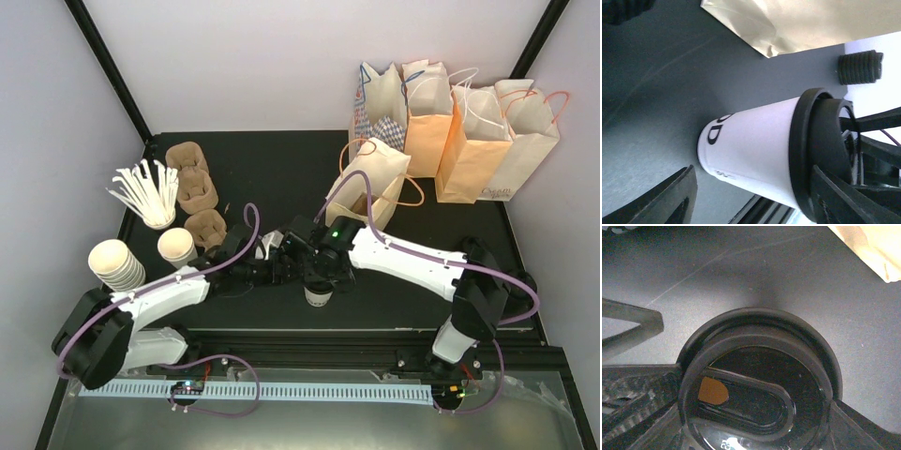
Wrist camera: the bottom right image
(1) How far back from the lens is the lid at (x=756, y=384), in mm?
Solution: 81 millimeters
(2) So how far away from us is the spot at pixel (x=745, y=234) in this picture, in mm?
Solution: 175 millimeters
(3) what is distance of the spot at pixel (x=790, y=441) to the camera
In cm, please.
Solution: 8.6 centimeters
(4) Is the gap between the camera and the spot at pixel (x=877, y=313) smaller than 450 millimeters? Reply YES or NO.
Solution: YES
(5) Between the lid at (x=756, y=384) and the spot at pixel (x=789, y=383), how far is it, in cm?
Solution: 1.5 centimeters
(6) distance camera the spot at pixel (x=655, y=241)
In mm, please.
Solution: 185 millimeters
